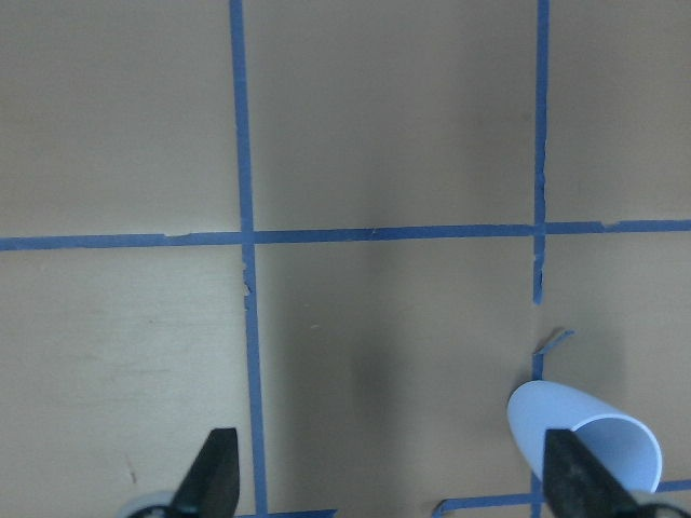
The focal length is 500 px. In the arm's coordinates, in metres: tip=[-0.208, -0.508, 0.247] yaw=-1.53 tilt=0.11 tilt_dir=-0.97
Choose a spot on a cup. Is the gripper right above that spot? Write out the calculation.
Cup: at (622, 442)
Spot straight below the gripper: (337, 314)
Offset right in the picture ≈ 0.203 m
Offset up in the picture ≈ -0.089 m
Picture right, in the arm's axes = (cos(yaw), sin(yaw)) = (cos(-1.53), sin(-1.53)) = (0.041, -0.999)
Picture up, in the arm's axes = (-sin(yaw), cos(yaw)) = (0.999, 0.041)
Move = offset right × picture right + offset up × picture up = 0.203 × (0.041, -0.999) + (-0.089) × (0.999, 0.041) = (-0.081, -0.206) m
Goal = tip + move = (-0.208, -0.508) + (-0.081, -0.206) = (-0.289, -0.714) m
Length of the move = √((-0.081)² + (-0.206)²) = 0.221 m
Lined up (within 0.02 m)? 0.221 ≥ 0.02, so no
